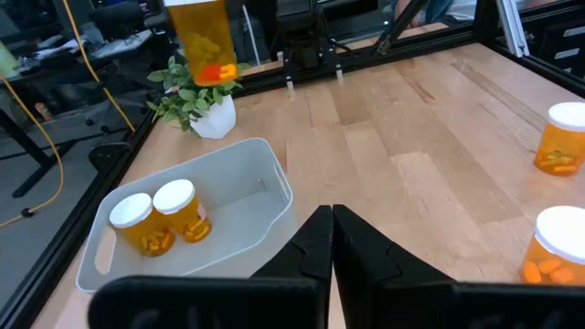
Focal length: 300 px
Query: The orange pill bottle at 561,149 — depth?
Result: Approximately 0.300 m.
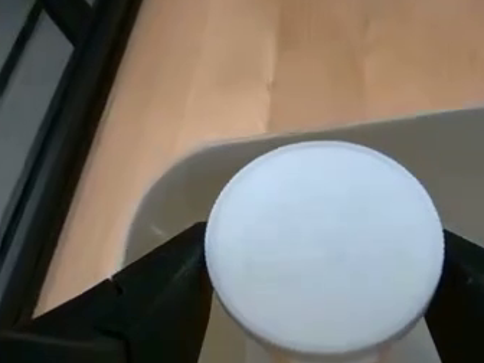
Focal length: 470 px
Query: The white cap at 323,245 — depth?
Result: Approximately 0.088 m.
